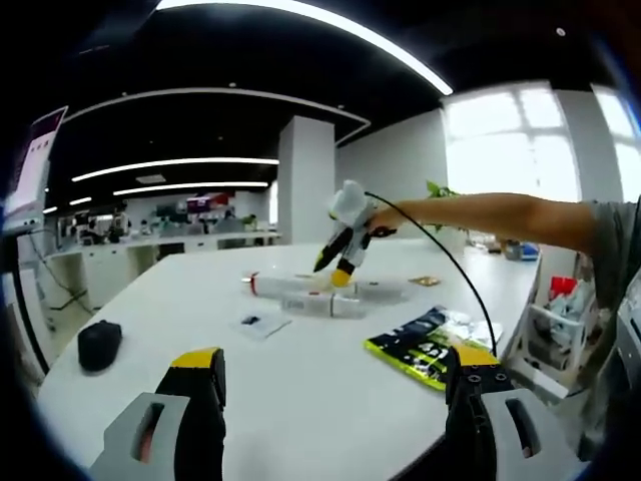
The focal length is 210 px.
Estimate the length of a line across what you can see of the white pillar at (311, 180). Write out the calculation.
Real size ~ 94.1 cm
Edges: (276, 180), (335, 180)
Size in pixels = 335 - 276 = 59 px
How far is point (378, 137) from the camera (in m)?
3.219
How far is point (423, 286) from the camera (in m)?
0.424
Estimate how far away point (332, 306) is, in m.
0.286
